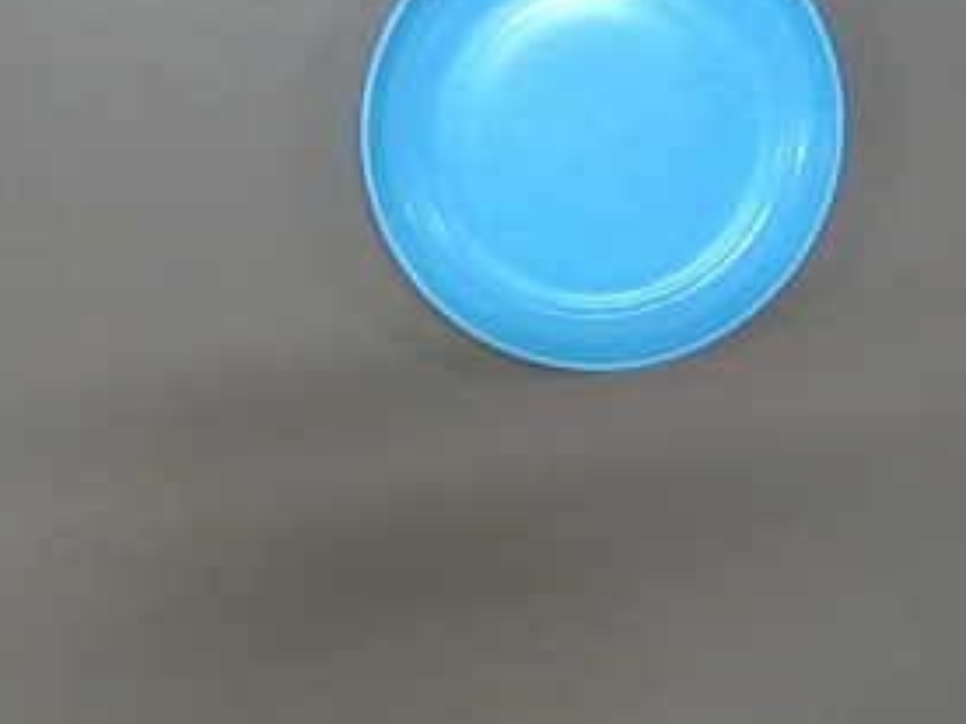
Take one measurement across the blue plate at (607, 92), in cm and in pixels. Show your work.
Actual span ≈ 19.6 cm
Edges: (365, 129), (841, 129)
Span in pixels = 841 - 365 = 476 px
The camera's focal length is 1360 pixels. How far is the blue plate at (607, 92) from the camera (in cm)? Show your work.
Distance from the camera = focal length × actual span / span in pixels = 1360 × 19.6 / 476 = 56.0 cm
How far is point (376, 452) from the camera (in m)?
0.604
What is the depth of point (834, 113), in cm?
55.2
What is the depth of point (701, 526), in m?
0.610
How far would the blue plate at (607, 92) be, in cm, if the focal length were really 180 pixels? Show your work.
Distance from the camera = focal length × actual span / span in pixels = 180 × 19.6 / 476 = 7.4 cm
